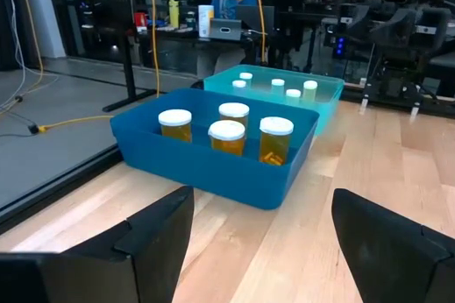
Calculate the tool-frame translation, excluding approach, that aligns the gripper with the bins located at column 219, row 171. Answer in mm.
Left by 33 millimetres / down by 78 millimetres.
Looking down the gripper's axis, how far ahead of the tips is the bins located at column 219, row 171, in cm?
20.7 centimetres.
